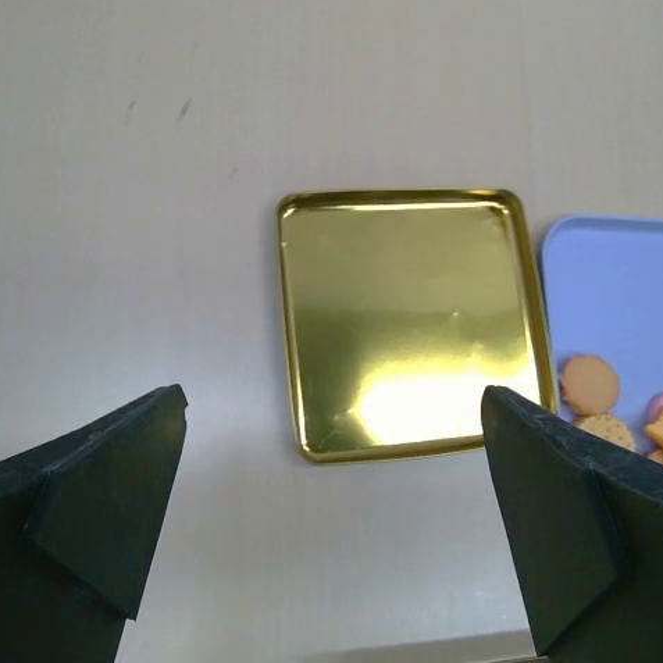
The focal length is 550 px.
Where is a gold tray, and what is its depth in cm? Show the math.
Position in the image: (413, 295)
Edge pixels: (406, 190), (428, 453)
Size in the image = sqrt((428 - 406)^2 + (453 - 190)^2) = 264 px
Physical size: about 17.7 cm
Distance from the camera = focal length * physical size / size in the image = 550 * 17.7 / 264 = 36.9 cm
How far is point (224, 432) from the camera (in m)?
0.33
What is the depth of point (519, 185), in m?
0.40
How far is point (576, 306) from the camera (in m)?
0.39
